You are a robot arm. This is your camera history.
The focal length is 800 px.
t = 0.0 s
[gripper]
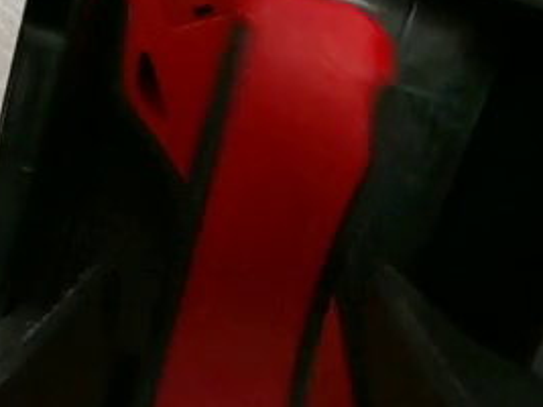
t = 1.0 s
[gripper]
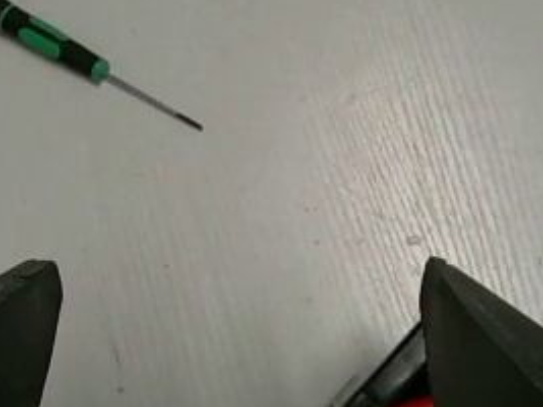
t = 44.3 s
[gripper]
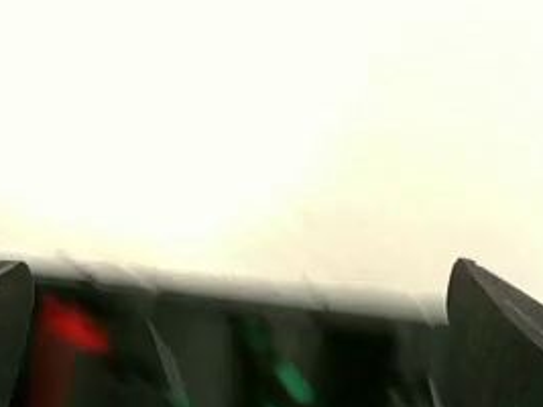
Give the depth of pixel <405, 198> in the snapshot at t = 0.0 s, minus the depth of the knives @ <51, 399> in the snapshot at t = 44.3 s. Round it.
-6 cm
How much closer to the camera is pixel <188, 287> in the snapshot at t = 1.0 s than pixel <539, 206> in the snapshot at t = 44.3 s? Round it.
11 cm
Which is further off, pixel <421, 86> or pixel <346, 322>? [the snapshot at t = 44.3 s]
pixel <421, 86>
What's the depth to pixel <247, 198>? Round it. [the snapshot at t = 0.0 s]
12 cm
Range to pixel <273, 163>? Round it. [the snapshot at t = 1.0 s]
33 cm
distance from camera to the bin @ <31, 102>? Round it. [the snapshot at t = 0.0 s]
14 cm
